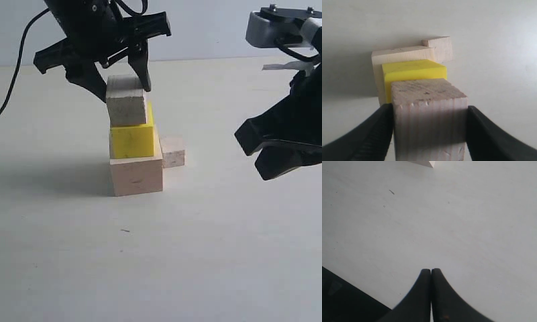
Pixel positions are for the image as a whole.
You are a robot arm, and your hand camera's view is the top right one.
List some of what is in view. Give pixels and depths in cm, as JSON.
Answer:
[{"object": "yellow cube", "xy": [414, 70], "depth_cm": 15.4}]

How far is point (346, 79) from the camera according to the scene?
26.4 centimetres

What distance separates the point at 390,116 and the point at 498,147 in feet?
0.225

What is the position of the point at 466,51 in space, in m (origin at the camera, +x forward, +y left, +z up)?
(0.320, -0.073, 0.041)

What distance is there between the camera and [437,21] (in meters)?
0.290

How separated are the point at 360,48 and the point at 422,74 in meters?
0.152

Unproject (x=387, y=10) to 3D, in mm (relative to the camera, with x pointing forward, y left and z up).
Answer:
(261, 65, 99)

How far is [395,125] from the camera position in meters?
0.102

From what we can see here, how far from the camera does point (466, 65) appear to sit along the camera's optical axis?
1.067 ft

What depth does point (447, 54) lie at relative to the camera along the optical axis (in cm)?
26.6

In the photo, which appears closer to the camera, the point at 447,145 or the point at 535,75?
the point at 447,145

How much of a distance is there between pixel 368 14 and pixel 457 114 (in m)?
0.217

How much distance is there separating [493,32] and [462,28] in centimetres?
6.8

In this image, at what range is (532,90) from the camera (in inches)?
15.43

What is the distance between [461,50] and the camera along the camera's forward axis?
31.6 cm

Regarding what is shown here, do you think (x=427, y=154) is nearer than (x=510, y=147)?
No

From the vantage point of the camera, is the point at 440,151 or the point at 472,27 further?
the point at 472,27

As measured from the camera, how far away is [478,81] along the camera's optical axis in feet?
1.124
